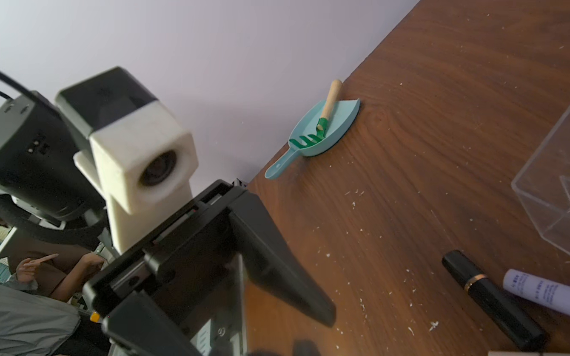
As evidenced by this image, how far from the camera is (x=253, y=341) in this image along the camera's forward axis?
1.318 ft

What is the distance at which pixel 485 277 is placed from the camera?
0.815 ft

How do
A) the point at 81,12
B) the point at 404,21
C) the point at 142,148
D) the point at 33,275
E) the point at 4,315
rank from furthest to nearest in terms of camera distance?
the point at 33,275 > the point at 4,315 > the point at 404,21 > the point at 81,12 > the point at 142,148

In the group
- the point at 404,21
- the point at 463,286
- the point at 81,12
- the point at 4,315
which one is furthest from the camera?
the point at 4,315

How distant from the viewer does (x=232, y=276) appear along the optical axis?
19.0cm

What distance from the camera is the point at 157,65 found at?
57.1 centimetres

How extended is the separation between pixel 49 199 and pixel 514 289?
0.33 meters

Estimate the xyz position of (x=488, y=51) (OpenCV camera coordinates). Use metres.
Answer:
(0.257, -0.151, 0.412)

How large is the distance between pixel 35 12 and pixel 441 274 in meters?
0.73

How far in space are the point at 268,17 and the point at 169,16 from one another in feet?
0.63

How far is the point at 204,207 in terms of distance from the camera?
16.4 cm

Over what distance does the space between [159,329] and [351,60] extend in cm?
64.4

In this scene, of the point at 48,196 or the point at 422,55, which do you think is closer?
the point at 48,196

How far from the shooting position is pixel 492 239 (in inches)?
10.92

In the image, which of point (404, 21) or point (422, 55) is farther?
point (404, 21)

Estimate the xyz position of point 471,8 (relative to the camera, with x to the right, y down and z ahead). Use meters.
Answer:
(0.278, -0.239, 0.486)

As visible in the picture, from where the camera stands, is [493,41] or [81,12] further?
[81,12]

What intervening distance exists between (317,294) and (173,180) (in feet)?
0.30

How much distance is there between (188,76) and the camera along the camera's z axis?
0.59m

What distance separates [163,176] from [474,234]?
291 mm

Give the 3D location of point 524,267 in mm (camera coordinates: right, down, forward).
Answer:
(188, 68, 250)

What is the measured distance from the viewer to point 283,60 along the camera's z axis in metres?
0.62

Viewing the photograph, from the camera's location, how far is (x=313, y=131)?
0.63 metres
